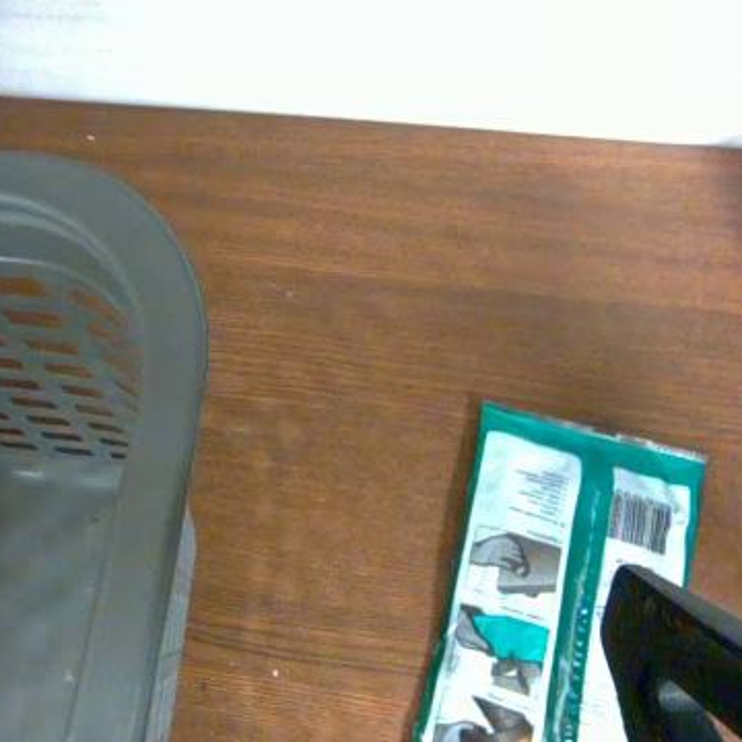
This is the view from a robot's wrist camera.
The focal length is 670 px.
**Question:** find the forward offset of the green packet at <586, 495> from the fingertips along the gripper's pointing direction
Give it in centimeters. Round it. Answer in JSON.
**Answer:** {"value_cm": 27}

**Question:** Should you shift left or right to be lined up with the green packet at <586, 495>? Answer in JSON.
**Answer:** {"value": "right"}

